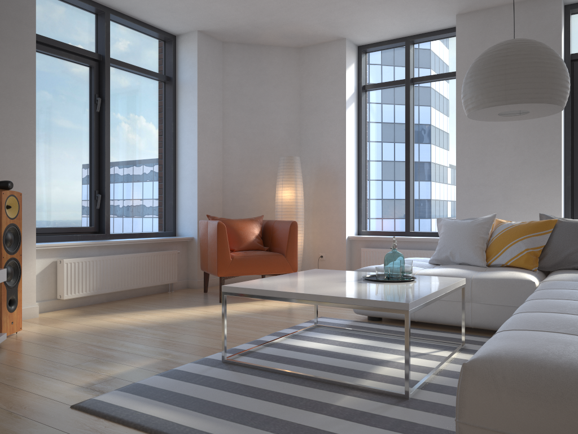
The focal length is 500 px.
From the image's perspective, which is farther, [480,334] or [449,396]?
[480,334]

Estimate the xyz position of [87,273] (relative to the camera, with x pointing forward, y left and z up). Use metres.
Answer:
(4.63, 1.86, -0.52)

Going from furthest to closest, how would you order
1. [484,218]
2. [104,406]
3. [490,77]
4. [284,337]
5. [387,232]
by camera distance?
[387,232] → [484,218] → [284,337] → [490,77] → [104,406]

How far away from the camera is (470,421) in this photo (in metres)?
1.45

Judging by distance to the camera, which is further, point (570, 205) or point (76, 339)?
point (570, 205)

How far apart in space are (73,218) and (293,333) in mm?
2764

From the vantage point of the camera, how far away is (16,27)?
402cm

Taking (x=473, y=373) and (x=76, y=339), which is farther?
(x=76, y=339)

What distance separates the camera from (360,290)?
264cm

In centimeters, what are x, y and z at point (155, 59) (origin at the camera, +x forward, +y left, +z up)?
(588, 157, 185)

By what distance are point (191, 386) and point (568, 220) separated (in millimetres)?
3149

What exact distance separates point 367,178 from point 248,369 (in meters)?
4.13

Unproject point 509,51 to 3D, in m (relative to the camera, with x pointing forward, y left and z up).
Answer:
(2.82, -1.24, 0.93)

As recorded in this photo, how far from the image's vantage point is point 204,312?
436 cm

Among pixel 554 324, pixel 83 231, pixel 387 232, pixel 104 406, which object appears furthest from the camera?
pixel 387 232

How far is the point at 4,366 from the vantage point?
2.79 metres

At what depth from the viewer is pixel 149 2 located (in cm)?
506

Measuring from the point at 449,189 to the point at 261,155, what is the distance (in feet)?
7.56

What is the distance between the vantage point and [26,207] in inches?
161

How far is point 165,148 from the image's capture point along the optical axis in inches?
237

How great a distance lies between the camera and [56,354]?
305 centimetres

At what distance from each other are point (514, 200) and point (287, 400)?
3766 millimetres

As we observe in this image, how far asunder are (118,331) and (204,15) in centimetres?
349
